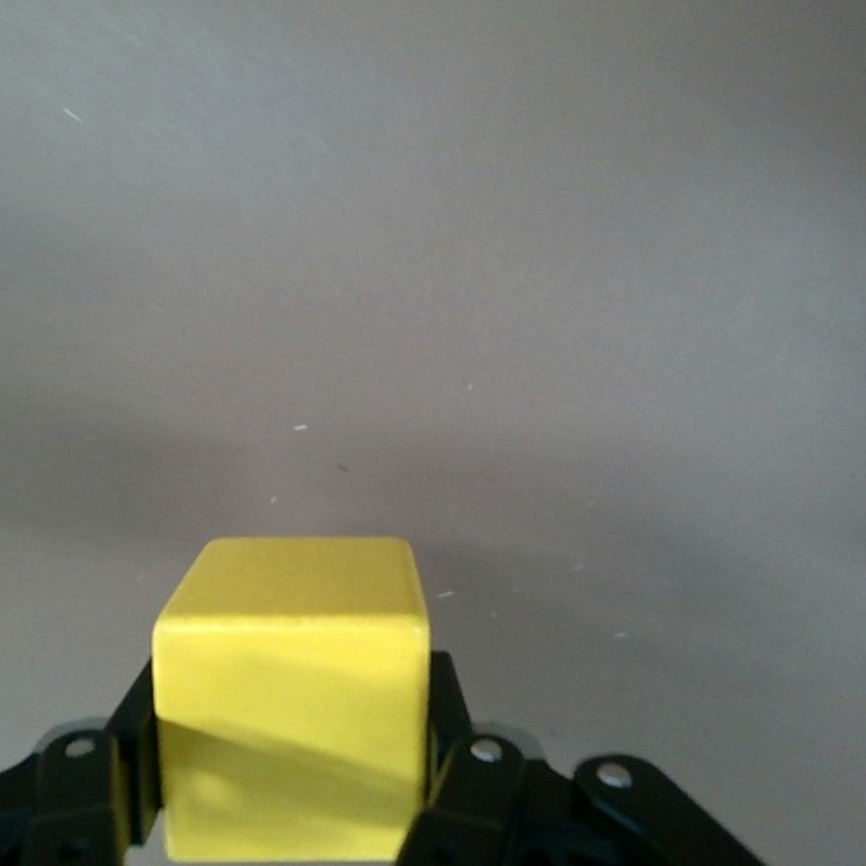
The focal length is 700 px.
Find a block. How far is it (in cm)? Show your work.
Position in the image: (289, 641)
Edge pixels: (156, 700), (426, 700)
Size in the image = 426 − 156 = 270 px
Actual size ≈ 5.2 cm
Depth = focal length × actual size / size in the image = 700 × 5.2 / 270 = 13.5 cm
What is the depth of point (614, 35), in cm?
23.4
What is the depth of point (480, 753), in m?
0.114
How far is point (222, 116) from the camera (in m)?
0.247
